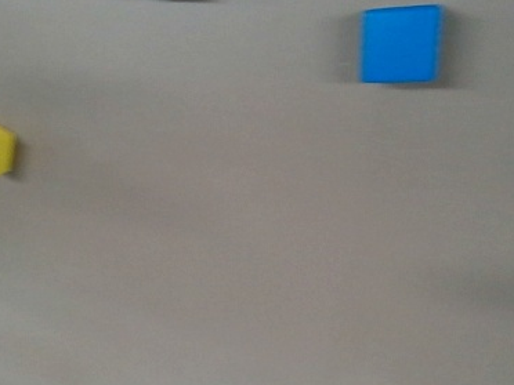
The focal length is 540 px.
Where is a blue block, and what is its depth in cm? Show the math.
Pixel: (402, 36)
Edges: (362, 43), (440, 43)
Size in the image = 440 - 362 = 78 px
Actual size ~ 5.2 cm
Distance from the camera = focal length * actual size / size in the image = 540 * 5.2 / 78 = 36.0 cm
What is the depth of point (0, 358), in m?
0.785
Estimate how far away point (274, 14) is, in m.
0.441
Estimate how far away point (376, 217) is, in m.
0.479
